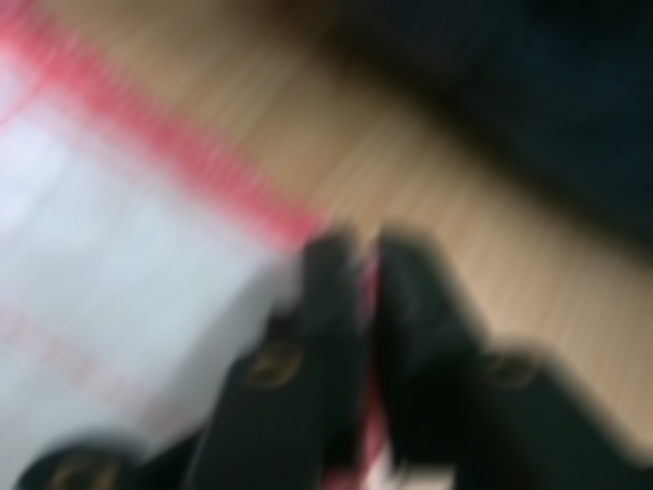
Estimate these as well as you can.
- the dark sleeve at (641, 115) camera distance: 126 millimetres
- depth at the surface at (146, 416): 100 millimetres
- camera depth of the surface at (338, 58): 153 millimetres
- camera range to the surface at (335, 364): 77 millimetres
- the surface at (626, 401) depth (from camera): 134 millimetres
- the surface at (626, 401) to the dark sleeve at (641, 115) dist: 66 millimetres
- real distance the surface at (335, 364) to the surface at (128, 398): 45 millimetres
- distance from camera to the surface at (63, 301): 103 millimetres
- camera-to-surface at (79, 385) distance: 98 millimetres
